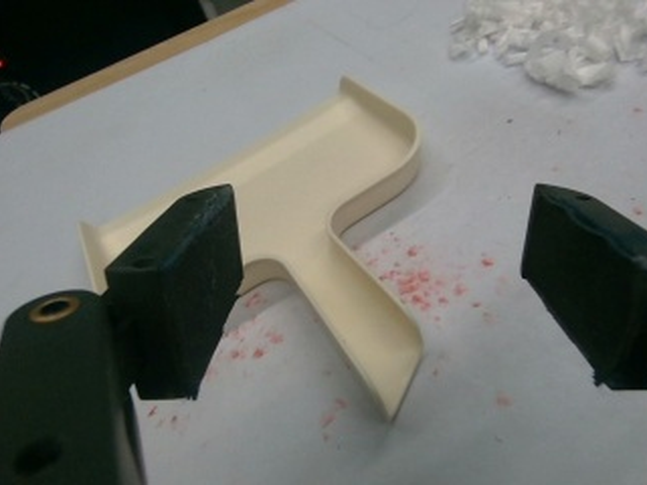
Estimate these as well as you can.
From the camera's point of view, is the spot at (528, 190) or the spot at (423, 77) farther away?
spot at (423, 77)
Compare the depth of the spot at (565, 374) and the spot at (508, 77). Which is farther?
spot at (508, 77)
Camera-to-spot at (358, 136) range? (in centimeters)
25.7
